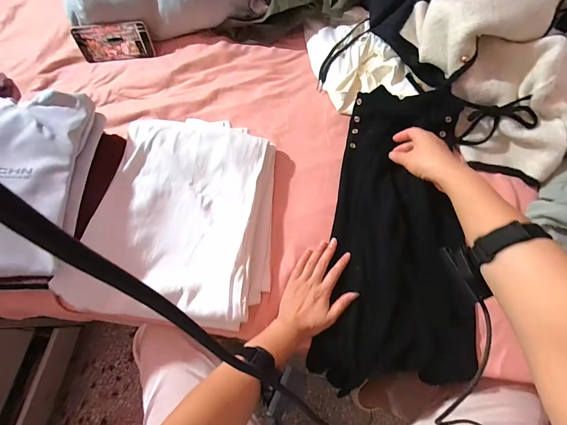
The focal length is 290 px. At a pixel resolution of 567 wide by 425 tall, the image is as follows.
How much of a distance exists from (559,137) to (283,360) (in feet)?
1.930

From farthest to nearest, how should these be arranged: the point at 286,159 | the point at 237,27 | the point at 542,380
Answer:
the point at 237,27 > the point at 286,159 > the point at 542,380

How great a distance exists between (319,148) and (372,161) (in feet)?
0.360

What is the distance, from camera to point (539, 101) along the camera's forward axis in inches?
19.73

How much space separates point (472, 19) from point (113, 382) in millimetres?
1316

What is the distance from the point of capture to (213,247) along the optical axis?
1.648 feet

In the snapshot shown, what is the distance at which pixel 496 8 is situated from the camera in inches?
18.56

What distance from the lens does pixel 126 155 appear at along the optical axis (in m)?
0.540

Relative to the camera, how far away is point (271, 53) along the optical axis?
703mm

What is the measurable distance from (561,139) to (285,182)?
1.577 feet

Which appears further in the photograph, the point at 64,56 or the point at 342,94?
the point at 64,56

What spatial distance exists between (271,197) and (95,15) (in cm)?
59.1

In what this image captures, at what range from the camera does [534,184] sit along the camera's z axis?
1.791 feet

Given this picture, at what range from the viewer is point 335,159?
1.909 ft

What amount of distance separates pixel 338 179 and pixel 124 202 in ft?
1.266

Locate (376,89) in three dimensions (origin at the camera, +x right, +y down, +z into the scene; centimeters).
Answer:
(19.3, -25.5, 60.7)

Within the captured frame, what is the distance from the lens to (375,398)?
86.5 centimetres

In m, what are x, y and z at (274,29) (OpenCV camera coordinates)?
(-0.022, -0.446, 0.712)

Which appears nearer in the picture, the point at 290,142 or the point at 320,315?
the point at 320,315

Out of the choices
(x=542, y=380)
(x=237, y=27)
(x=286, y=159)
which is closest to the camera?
(x=542, y=380)

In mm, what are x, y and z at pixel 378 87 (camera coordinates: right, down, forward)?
(198, -260, 607)

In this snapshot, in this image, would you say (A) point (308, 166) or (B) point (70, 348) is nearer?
(A) point (308, 166)

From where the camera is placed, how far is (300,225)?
54.3 cm
